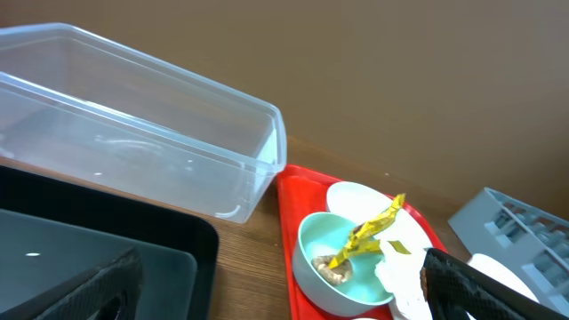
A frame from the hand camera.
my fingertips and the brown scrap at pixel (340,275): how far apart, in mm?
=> Close to 233 millimeters.
